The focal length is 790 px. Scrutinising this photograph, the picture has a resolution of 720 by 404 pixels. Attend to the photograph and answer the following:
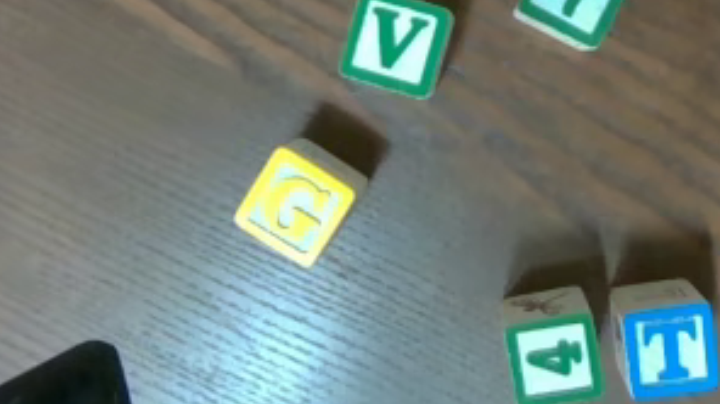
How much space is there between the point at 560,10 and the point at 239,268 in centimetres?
15.0

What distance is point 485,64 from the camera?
279 mm

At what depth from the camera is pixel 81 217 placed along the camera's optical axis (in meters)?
0.312

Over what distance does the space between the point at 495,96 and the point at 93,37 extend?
14.5cm

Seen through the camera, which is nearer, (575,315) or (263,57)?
(575,315)

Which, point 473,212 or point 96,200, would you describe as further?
point 96,200

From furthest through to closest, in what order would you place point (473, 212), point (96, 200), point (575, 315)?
point (96, 200), point (473, 212), point (575, 315)

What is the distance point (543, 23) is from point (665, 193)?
0.082 metres

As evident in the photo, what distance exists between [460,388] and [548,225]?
0.227 ft

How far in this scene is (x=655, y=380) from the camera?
0.848 ft

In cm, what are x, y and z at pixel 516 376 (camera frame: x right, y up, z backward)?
(5.3, -5.8, -26.6)

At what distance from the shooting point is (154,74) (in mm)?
298

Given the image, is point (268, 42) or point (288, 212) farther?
point (268, 42)

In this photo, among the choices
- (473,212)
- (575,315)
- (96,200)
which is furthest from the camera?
(96,200)

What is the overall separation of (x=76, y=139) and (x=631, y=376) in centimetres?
21.3

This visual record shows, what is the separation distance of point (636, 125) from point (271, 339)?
155mm

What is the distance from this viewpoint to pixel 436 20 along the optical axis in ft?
0.820

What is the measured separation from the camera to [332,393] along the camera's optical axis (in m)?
0.309

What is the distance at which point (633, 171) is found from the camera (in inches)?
10.90

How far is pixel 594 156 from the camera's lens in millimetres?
278

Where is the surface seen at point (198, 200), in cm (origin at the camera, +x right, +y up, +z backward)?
(-5.7, 0.1, -30.4)

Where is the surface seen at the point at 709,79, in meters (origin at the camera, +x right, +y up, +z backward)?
(0.126, 0.044, -0.267)

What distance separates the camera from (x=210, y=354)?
1.028ft
